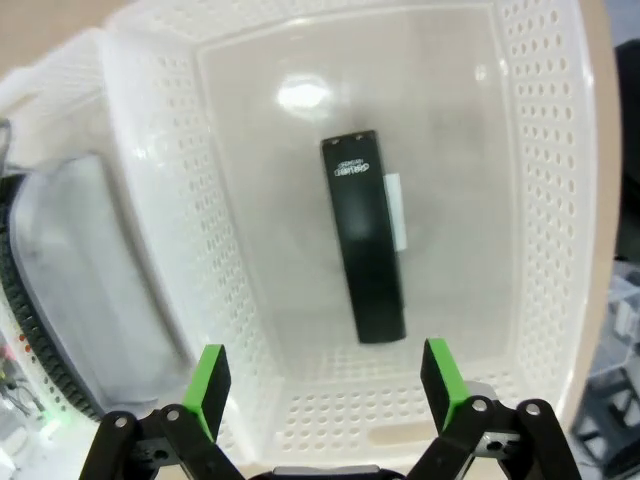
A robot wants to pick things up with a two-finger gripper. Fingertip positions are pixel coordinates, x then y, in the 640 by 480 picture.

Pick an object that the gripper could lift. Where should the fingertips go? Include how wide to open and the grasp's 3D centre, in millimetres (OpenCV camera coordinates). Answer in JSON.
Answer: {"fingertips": [[323, 235], [410, 221]], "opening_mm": 51, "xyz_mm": [26, -10, 208]}

